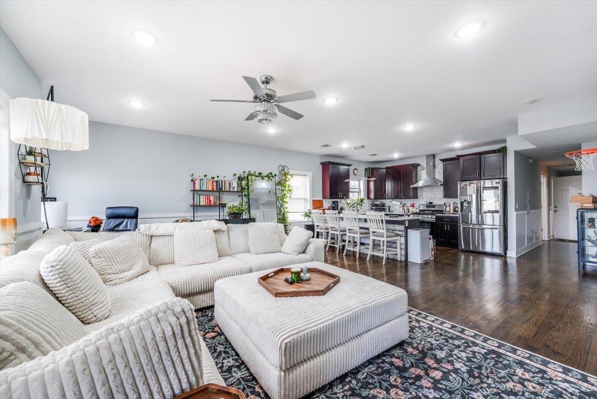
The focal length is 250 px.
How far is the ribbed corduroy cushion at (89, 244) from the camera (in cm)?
226.7
